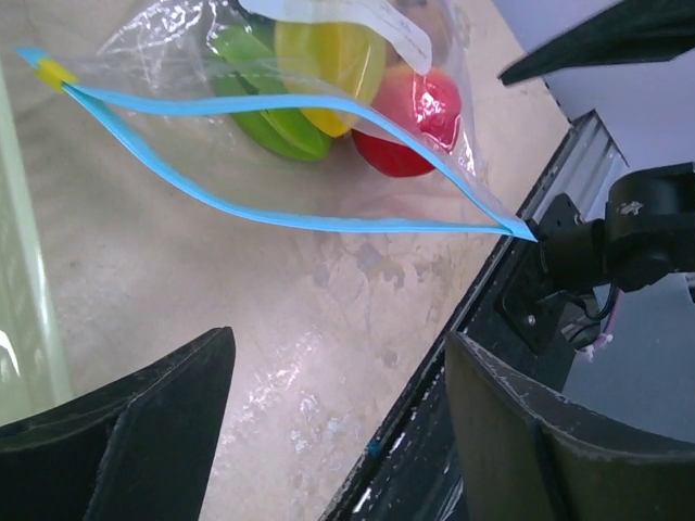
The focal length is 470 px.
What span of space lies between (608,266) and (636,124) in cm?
34.0

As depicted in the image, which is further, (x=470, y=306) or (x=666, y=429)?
(x=666, y=429)

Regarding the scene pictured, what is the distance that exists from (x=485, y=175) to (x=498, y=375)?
15.75 inches

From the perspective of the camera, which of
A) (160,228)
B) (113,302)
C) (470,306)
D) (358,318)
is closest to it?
(113,302)

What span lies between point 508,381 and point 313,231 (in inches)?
9.84

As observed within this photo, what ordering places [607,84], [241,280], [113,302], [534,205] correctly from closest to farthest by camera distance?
[113,302], [241,280], [534,205], [607,84]

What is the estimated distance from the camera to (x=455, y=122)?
0.974 feet

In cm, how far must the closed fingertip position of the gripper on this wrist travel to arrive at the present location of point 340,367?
17.8

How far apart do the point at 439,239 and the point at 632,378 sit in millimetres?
303

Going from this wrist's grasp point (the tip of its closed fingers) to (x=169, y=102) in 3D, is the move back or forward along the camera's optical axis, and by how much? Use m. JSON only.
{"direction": "forward", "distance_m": 0.066}

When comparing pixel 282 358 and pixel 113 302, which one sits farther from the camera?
pixel 282 358

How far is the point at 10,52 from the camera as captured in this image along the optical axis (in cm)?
25.5

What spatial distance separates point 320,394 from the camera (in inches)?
12.07

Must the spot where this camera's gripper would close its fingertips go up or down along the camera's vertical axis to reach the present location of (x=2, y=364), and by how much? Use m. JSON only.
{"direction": "down", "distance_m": 0.023}

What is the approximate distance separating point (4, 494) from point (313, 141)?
10.86 inches

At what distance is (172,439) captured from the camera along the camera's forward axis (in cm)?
9.8

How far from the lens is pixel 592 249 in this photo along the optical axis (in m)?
0.412

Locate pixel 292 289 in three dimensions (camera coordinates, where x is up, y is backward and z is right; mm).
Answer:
(-19, -315, -36)

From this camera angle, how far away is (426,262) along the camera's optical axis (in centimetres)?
39.2

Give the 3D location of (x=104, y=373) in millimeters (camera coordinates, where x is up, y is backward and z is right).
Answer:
(-58, -241, -124)

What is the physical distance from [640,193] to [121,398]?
409 millimetres

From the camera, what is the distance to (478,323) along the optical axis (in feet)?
1.318

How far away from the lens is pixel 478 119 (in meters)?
0.488

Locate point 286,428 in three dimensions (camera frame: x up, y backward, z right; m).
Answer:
(-0.103, -0.288, -0.038)

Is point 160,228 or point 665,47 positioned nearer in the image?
point 665,47

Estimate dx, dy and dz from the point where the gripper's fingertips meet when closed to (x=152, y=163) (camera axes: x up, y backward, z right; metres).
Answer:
(0.071, -0.077, -0.090)

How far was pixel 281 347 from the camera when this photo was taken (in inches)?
11.78
